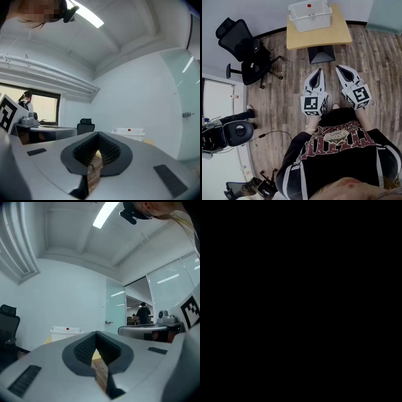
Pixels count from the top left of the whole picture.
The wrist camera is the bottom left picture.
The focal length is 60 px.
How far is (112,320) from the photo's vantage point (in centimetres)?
170.3

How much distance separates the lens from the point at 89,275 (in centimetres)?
161.9

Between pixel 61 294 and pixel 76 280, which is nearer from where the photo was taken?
pixel 61 294

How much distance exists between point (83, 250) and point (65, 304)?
205.9 centimetres

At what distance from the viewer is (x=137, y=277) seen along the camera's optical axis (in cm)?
172.6

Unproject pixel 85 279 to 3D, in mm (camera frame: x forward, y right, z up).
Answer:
(1537, -401, 625)

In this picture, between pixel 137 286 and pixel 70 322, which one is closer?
pixel 70 322

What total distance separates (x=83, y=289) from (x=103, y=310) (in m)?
0.792

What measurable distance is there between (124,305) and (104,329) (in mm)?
1118

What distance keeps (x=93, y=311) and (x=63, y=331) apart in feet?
2.983

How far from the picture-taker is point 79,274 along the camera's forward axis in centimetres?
147.2

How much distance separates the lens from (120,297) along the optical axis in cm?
202.7

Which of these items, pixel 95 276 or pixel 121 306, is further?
pixel 121 306

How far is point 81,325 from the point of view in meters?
1.283

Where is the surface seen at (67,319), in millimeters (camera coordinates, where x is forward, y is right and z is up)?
(1148, -708, -393)

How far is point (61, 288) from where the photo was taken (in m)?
1.189

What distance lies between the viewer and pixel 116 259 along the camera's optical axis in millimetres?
2140

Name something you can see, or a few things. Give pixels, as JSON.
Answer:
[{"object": "strip light", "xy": [103, 215]}]
